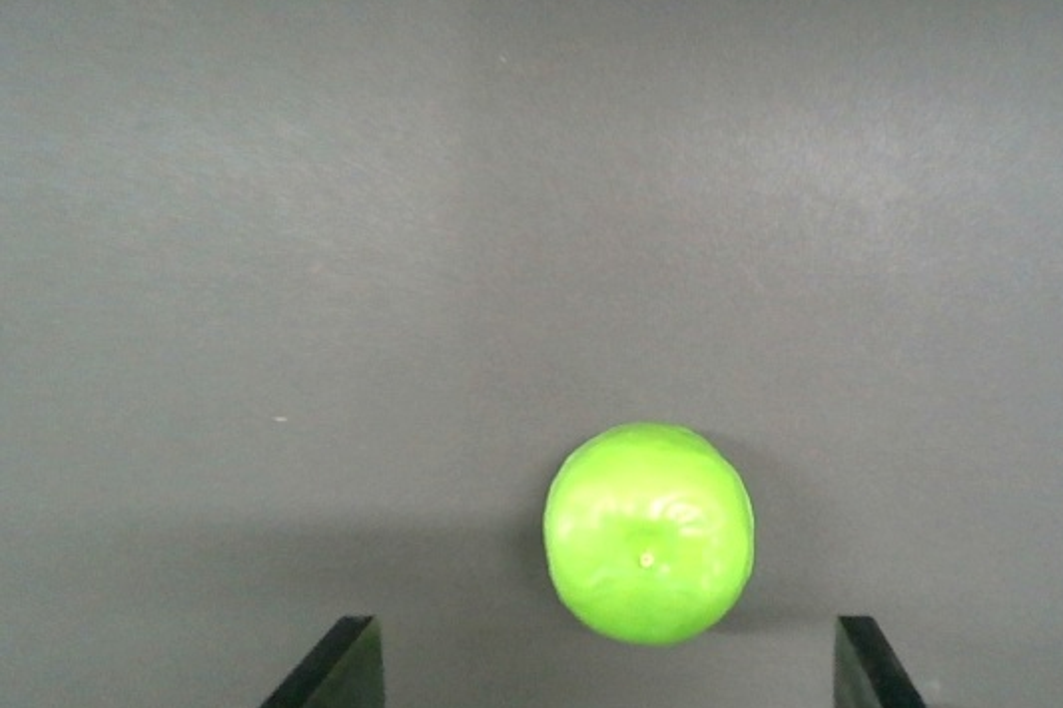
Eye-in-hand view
The real width of the apple at x=651, y=533 is roughly 7.3 centimeters.
